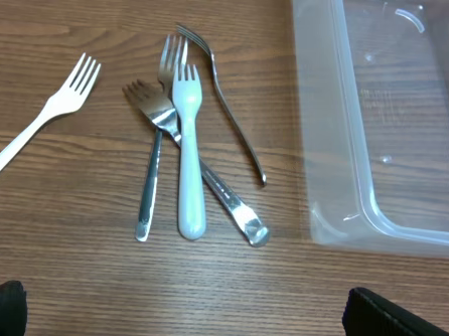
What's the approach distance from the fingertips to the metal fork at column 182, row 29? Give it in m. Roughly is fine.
0.30
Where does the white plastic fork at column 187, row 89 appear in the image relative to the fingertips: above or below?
above
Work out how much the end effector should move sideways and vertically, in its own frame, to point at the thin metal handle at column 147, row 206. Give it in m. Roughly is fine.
0.03 left / 0.06 down
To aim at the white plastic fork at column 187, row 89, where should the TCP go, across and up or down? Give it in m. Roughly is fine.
0.00 right / 0.02 up
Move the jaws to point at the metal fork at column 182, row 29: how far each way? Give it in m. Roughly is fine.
0.00 left / 0.07 up
